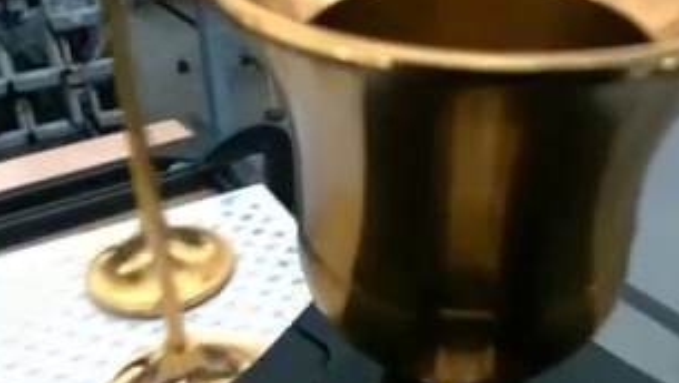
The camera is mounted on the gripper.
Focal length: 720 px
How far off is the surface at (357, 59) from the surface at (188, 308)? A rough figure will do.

27 centimeters

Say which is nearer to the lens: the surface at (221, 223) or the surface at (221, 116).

the surface at (221, 223)

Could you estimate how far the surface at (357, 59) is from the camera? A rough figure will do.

5 centimeters

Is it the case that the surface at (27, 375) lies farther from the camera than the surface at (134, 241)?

no

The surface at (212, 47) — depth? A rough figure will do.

274 centimeters

